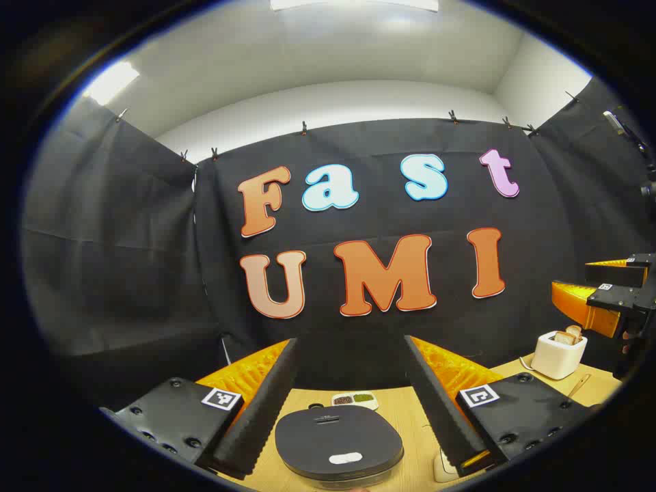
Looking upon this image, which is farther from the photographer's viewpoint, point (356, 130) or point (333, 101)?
point (333, 101)

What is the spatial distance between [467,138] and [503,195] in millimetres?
328

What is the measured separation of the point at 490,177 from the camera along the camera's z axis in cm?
63.6

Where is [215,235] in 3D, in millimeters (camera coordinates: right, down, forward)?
(-580, -63, 1018)

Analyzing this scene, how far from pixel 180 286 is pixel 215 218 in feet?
1.433

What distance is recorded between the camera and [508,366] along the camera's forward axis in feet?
1.642

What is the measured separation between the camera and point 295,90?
3.867 feet

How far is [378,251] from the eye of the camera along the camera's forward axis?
0.738 meters

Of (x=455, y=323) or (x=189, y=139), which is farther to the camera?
(x=189, y=139)

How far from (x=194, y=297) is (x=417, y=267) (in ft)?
3.200

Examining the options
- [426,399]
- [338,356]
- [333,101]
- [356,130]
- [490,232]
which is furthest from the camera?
[333,101]

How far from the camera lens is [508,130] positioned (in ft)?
1.998

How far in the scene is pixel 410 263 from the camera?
0.691m

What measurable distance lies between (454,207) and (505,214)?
0.210m

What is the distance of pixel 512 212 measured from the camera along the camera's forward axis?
58.1 cm

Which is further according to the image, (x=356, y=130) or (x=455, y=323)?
(x=356, y=130)

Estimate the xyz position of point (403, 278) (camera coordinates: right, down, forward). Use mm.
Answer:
(252, 124, 692)

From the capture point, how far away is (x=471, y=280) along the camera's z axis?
622 mm

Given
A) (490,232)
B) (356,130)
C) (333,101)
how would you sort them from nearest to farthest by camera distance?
1. (490,232)
2. (356,130)
3. (333,101)

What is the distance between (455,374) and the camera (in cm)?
7.7

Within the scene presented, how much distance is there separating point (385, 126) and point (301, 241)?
0.700 metres

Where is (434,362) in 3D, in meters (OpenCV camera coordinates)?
(0.060, 0.076, 0.098)

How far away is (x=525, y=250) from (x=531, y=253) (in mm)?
33
